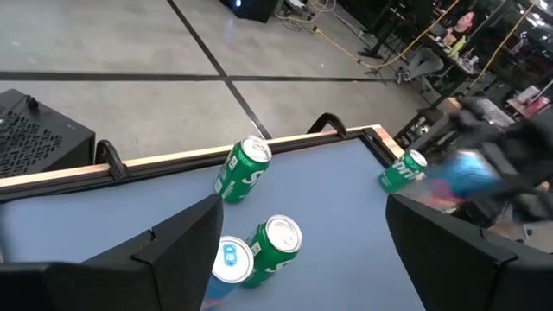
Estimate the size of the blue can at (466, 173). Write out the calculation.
Actual size: about 7.8 cm
Endpoints: (434, 193), (486, 161)
Size in the image = sqrt((486 - 434)^2 + (193 - 161)^2) = 61 px
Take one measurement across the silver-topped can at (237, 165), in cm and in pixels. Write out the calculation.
Actual size: about 6.3 cm
Endpoints: (227, 157), (257, 180)
Size in the image = sqrt((257 - 227)^2 + (180 - 157)^2) = 38 px
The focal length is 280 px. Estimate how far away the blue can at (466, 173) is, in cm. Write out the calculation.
Depth = focal length * actual size / size in the image = 280 * 7.8 / 61 = 35.8 cm
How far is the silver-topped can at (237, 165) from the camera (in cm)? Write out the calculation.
Depth = focal length * actual size / size in the image = 280 * 6.3 / 38 = 46.4 cm
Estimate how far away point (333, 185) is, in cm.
68.5
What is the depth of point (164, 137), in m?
1.543
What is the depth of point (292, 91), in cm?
250.2
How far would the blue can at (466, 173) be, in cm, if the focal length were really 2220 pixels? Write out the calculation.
Depth = focal length * actual size / size in the image = 2220 * 7.8 / 61 = 283.9 cm
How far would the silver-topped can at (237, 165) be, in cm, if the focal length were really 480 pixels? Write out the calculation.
Depth = focal length * actual size / size in the image = 480 * 6.3 / 38 = 79.6 cm
